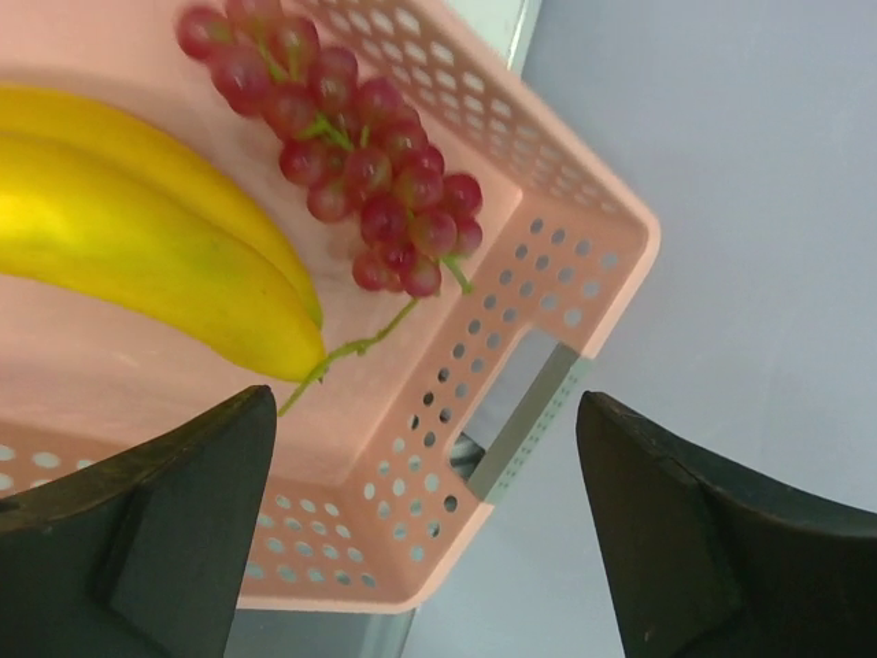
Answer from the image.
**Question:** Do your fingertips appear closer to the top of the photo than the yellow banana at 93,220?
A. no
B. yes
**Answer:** A

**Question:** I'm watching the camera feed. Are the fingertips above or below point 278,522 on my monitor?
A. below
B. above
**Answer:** B

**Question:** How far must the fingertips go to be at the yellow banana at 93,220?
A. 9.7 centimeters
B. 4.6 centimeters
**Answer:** A

